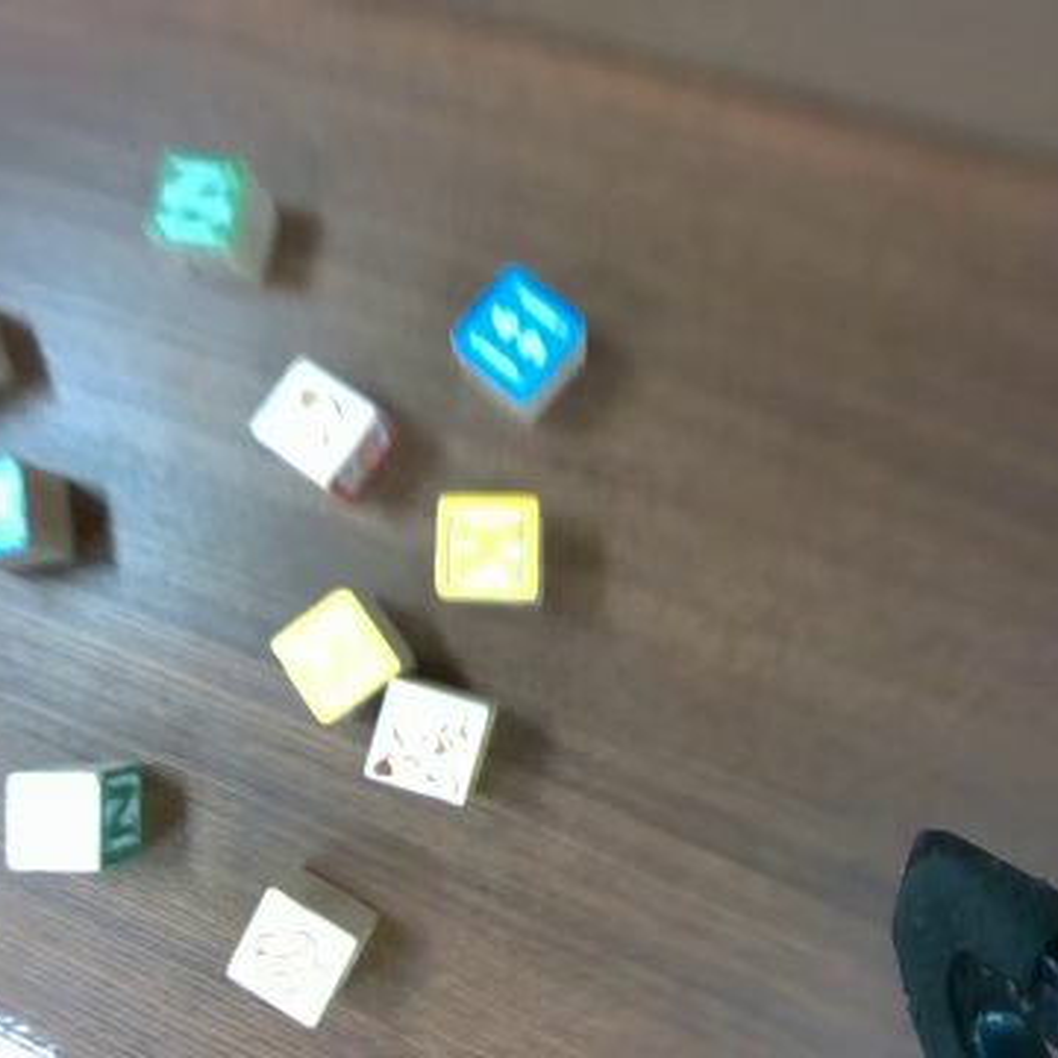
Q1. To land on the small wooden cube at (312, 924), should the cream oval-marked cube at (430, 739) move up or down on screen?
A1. down

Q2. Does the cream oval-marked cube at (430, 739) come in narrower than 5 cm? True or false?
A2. true

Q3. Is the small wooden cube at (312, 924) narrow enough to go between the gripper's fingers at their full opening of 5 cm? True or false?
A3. true

